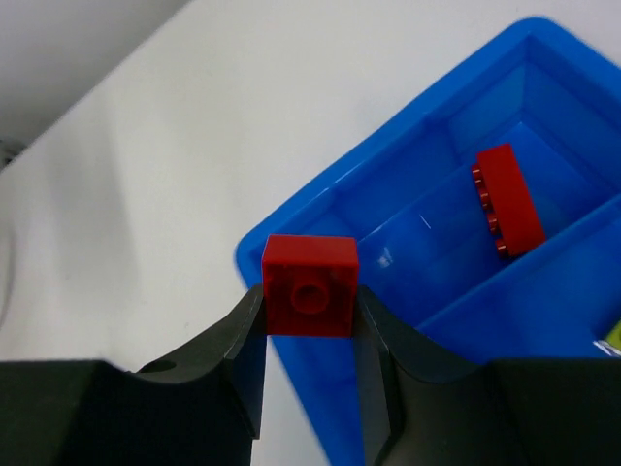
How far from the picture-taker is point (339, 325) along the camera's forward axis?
0.13 m

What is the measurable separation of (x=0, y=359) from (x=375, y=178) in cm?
47.4

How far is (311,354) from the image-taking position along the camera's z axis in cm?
19.7

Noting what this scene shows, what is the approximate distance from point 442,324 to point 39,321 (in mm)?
424

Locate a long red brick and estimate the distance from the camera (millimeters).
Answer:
(508, 198), 210 millimeters

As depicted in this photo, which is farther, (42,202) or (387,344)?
(42,202)

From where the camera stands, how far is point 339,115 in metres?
0.32

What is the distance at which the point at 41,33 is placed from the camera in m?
0.50

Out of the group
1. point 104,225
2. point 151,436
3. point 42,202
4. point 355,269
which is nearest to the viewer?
point 151,436

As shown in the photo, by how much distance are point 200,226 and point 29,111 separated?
0.45 metres

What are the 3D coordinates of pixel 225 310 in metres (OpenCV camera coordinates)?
(-0.076, 0.060, 0.315)

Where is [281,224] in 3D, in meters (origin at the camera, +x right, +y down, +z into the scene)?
(-0.020, -0.007, 0.214)

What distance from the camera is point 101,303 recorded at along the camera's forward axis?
38.1cm

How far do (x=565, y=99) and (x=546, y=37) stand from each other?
33 millimetres

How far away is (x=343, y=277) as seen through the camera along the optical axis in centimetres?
12.5

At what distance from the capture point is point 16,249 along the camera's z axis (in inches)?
18.52

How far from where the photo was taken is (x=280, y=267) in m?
0.12

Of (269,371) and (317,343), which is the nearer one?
(317,343)
